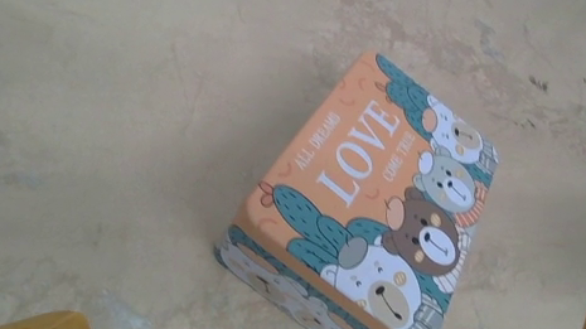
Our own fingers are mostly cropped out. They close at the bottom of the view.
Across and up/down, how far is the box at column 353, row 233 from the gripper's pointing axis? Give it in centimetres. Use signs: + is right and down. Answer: (+1.3, +9.3)
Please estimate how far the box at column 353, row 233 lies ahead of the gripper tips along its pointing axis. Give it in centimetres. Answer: 15.8
